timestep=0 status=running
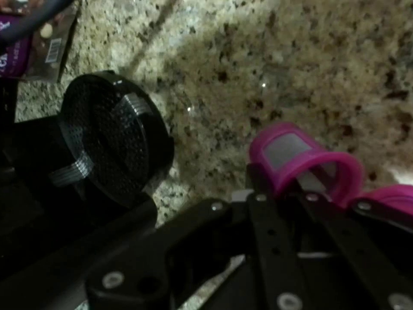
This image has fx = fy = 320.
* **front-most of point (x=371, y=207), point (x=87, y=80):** point (x=371, y=207)
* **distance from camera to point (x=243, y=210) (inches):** 5.0
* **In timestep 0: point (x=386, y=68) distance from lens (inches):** 6.7
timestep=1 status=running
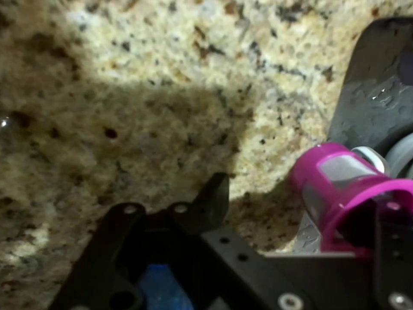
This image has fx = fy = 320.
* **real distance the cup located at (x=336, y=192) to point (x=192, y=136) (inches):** 2.7
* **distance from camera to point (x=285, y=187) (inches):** 6.9
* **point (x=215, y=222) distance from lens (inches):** 5.2
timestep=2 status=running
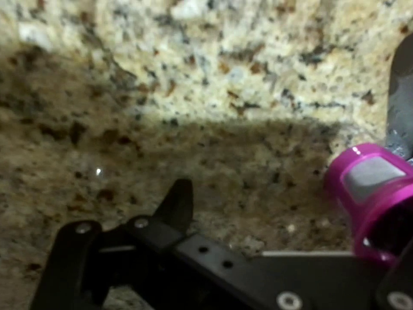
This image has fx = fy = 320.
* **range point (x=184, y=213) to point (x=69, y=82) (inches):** 2.8
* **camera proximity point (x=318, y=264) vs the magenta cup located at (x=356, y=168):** point (x=318, y=264)
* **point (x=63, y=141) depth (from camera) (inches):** 5.3
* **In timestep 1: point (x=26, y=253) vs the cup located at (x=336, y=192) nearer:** cup located at (x=336, y=192)
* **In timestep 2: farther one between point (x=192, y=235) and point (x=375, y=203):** point (x=375, y=203)
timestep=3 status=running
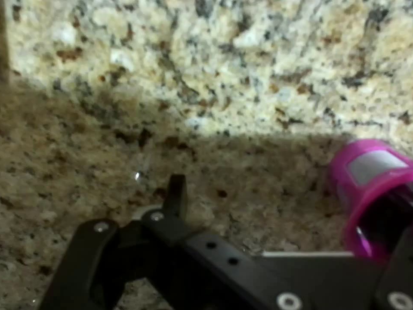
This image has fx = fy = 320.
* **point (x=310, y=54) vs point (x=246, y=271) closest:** point (x=246, y=271)
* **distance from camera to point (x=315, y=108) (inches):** 5.9
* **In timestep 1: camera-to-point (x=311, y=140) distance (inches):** 6.3
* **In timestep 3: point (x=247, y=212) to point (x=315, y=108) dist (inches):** 2.7
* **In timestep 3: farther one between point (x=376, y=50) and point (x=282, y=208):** point (x=282, y=208)
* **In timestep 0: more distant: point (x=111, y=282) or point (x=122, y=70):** point (x=122, y=70)
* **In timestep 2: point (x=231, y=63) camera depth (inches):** 4.9
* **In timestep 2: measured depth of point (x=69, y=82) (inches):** 4.8
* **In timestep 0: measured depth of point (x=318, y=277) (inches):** 3.4
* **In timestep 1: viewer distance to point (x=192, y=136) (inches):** 5.6
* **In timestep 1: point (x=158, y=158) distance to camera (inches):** 5.7
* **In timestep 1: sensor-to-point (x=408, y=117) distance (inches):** 15.0
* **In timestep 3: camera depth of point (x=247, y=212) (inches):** 7.1
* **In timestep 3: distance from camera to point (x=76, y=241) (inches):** 4.0
